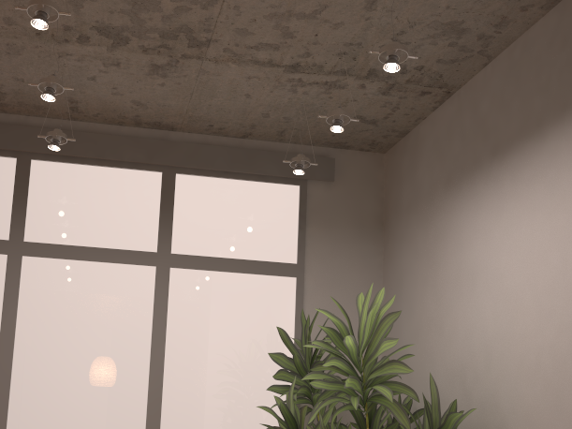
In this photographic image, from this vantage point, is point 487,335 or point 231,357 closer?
point 487,335

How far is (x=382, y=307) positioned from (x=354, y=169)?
6.83ft

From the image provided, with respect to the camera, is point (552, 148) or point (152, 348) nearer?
point (552, 148)

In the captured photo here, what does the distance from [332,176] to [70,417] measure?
8.37 ft

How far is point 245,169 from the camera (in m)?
6.04

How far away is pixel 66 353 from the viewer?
5474 millimetres

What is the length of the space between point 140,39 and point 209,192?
1.61m

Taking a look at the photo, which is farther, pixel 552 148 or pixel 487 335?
pixel 487 335

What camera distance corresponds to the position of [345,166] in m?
6.28

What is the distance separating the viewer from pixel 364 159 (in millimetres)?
6331

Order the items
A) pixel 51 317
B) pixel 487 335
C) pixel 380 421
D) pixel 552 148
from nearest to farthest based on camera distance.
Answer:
pixel 552 148 < pixel 487 335 < pixel 380 421 < pixel 51 317

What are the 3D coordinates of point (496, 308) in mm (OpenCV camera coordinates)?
(1104, 498, 4407)

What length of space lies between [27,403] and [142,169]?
1815 millimetres

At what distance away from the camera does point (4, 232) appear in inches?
219

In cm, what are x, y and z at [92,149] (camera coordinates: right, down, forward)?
(-137, -46, 580)

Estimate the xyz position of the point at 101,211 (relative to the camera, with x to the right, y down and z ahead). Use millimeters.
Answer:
(-1298, -24, 5762)

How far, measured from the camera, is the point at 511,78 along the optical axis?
454 centimetres

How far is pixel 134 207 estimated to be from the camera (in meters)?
5.82

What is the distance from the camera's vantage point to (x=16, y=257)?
18.2 feet

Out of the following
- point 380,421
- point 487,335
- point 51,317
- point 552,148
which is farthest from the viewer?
point 51,317

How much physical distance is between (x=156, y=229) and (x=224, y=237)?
487 mm

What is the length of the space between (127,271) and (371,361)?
2.15 meters

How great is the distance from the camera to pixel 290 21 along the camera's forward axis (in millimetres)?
4376
